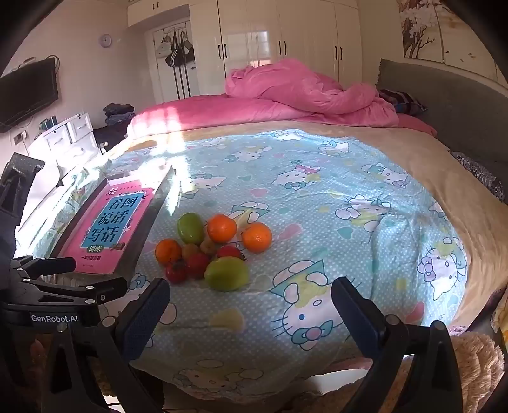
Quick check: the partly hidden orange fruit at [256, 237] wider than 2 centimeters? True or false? True.
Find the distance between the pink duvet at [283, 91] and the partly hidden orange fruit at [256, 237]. 72.5 centimeters.
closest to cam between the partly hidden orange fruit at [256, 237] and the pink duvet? The partly hidden orange fruit.
